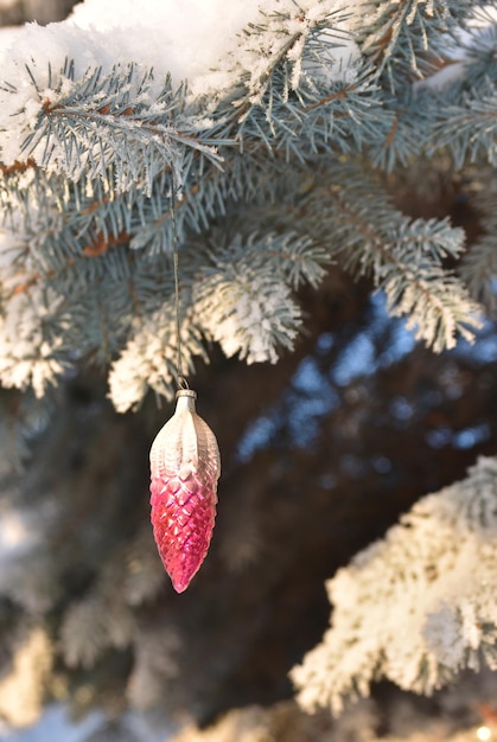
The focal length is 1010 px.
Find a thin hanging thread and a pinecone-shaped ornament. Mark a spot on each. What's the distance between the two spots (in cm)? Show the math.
Thin hanging thread: pixel (176, 270), depth ≈ 44.2 cm
Pinecone-shaped ornament: pixel (184, 491), depth ≈ 43.1 cm
Difference in the image plane ≈ 9.6 cm
Depth difference = 44.2 - 43.1 = 1.1 cm
Distance = sqrt(difference in the image plane^2 + depth difference^2) = sqrt(9.6^2 + 1.1^2) = 9.7 cm
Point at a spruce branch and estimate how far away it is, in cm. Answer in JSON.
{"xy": [402, 260], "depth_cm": 50.9}
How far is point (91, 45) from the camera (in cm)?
42.7
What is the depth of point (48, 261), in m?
0.516
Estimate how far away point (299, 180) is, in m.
0.543
